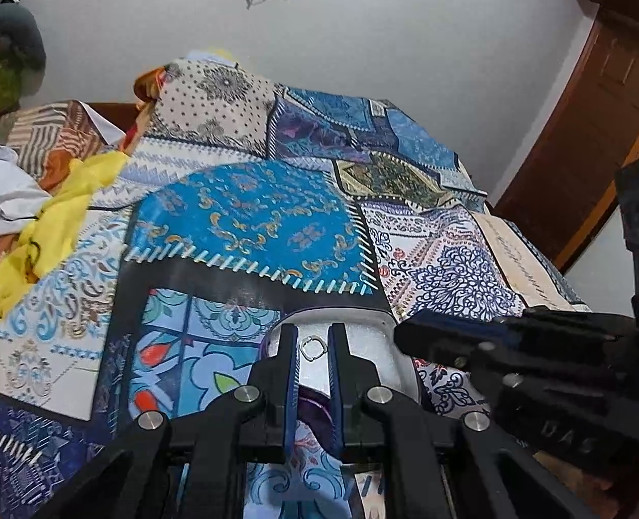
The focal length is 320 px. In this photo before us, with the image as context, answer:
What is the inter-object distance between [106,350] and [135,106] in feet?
2.53

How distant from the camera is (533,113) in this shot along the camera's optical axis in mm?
1687

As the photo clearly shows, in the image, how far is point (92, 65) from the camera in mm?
935

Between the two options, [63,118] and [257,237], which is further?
[63,118]

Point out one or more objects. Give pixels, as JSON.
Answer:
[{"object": "small silver ring", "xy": [313, 348]}]

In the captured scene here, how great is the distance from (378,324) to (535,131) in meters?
2.40

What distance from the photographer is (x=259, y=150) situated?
0.52 m

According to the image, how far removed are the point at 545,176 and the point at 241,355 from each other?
7.526 feet

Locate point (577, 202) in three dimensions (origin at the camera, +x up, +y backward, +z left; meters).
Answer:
(0.344, -1.438, -1.604)

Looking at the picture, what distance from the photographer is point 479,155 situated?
1883 mm

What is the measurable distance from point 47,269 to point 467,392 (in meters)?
0.39

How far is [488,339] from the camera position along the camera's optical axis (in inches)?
4.63

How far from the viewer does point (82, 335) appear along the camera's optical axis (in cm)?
17.4

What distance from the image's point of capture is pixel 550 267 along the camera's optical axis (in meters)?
0.43

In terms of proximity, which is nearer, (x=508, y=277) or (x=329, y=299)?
(x=329, y=299)

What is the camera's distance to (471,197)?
0.67 m

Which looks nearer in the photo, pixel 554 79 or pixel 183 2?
pixel 183 2

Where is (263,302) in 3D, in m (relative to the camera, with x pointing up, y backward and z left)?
(-0.032, -0.226, 0.041)
